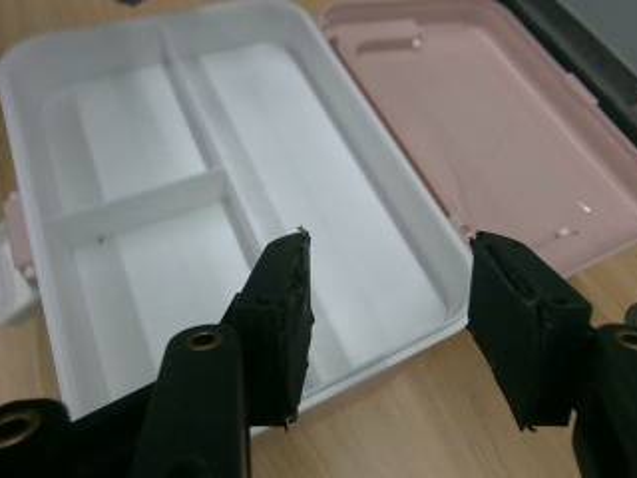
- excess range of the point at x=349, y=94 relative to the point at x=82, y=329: 4.9 cm.
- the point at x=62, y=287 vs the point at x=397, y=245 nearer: The point at x=62, y=287.
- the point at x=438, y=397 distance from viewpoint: 27.6 cm.
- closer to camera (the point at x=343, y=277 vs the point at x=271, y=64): The point at x=343, y=277.
